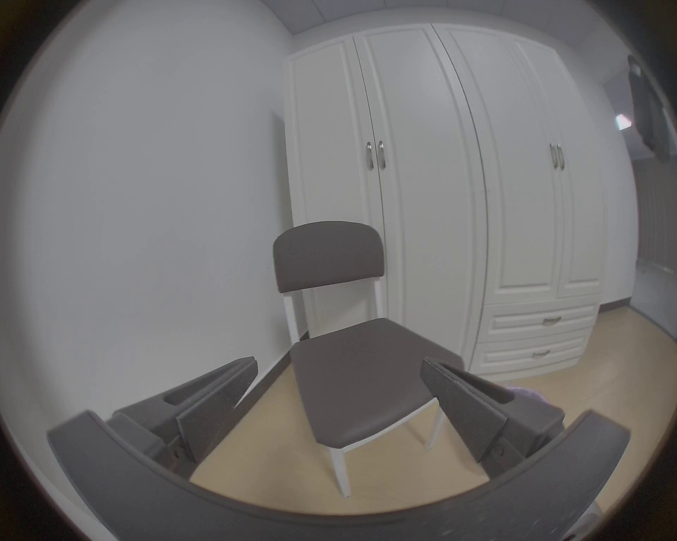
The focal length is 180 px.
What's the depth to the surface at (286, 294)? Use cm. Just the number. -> 55.9
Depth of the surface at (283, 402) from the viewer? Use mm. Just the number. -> 762
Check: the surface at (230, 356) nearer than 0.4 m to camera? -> No.
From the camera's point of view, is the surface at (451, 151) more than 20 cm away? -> Yes.
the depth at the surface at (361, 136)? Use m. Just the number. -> 0.616
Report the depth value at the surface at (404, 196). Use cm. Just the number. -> 62.8
